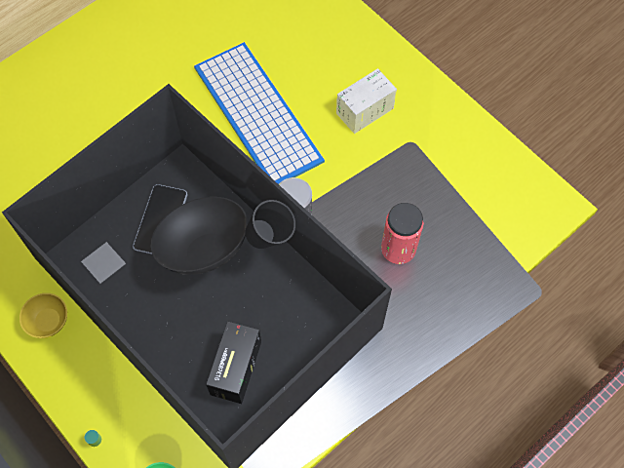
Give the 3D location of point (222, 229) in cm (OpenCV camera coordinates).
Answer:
(-17.8, -0.9, 176.7)

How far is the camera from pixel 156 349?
1.73m

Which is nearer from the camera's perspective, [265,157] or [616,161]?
[265,157]

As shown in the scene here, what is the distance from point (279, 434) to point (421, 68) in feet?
2.90

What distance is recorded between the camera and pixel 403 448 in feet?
7.94

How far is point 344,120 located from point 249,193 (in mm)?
298

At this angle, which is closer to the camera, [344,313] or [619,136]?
[344,313]

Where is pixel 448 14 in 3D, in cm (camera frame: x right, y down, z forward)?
(46.7, -75.0, 303.0)

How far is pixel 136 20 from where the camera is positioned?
81.46 inches

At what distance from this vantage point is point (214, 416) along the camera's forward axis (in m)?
1.68

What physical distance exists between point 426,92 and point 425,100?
0.02 metres

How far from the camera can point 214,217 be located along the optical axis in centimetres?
177.9

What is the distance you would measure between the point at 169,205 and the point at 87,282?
230mm

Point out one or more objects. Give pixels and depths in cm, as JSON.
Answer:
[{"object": "cup", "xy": [270, 224], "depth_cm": 169.8}, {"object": "tile", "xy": [103, 262], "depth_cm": 180.8}]

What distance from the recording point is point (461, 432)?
2438 millimetres

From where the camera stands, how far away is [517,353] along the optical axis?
8.308 ft

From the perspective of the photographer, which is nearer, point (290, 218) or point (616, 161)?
point (290, 218)

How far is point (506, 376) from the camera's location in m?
2.50
